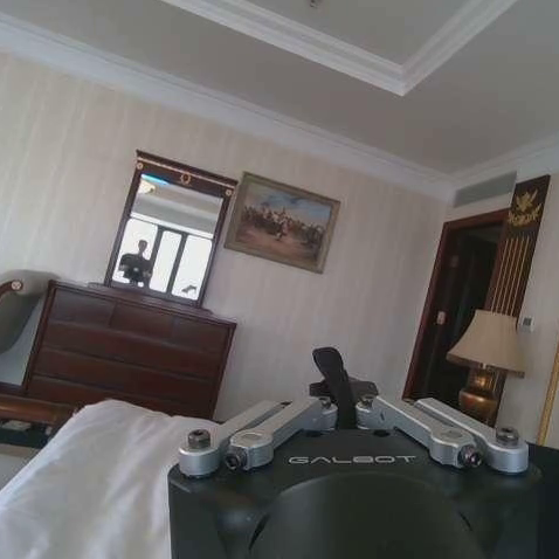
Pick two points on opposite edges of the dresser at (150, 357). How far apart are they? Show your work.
Real span ≈ 113.6 cm
Endpoints: (37, 335), (222, 372)
Apparent span = sqrt((222 - 37)^2 + (372 - 335)^2) = 189 px
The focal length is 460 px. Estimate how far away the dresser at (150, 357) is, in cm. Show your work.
Depth = focal length * real span / apparent span = 460 * 113.6 / 189 = 276.5 cm
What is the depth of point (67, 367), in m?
2.794
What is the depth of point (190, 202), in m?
3.419
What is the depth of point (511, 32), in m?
2.060
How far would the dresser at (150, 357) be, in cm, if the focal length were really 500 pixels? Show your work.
Depth = focal length * real span / apparent span = 500 * 113.6 / 189 = 300.5 cm
